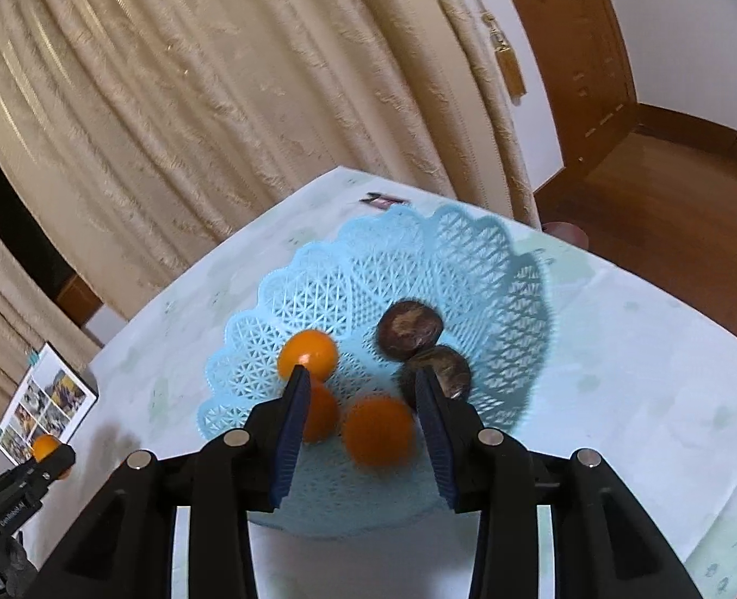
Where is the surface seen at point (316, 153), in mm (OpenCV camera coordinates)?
(-132, -371, 789)

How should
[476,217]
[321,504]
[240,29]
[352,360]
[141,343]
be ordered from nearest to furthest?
[321,504], [476,217], [352,360], [141,343], [240,29]

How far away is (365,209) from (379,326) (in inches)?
8.90

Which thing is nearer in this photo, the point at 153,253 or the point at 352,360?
the point at 352,360

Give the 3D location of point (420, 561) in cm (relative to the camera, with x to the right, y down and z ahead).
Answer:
(2.5, 12.3, 12.0)

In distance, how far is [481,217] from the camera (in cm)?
18.7

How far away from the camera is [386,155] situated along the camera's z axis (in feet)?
2.669

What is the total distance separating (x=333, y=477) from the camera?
0.522ft

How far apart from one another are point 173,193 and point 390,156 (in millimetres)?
563

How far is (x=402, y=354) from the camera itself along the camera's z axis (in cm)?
19.6

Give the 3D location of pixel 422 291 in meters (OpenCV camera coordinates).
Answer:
(0.038, -0.006, 0.236)

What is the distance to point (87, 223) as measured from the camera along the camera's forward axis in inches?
22.76

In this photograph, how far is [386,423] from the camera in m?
0.149

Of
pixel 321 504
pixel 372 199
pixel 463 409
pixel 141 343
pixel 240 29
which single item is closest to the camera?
pixel 463 409

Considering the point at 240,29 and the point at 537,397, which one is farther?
the point at 240,29

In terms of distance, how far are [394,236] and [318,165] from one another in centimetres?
65.2

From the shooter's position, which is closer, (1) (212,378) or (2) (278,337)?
(1) (212,378)

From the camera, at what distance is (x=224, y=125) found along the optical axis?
593 millimetres

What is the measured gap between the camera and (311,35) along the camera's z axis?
574 mm

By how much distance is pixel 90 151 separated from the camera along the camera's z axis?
45.1cm

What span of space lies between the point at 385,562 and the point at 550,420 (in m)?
0.107

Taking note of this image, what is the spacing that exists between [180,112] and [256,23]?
0.910ft

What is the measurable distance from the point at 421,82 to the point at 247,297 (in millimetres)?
712
